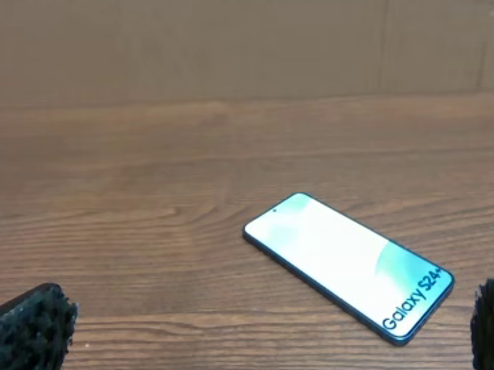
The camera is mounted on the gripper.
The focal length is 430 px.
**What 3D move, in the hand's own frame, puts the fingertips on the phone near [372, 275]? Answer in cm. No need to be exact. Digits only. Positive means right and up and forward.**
7, -14, 17

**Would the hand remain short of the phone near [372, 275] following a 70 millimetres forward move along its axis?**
Yes

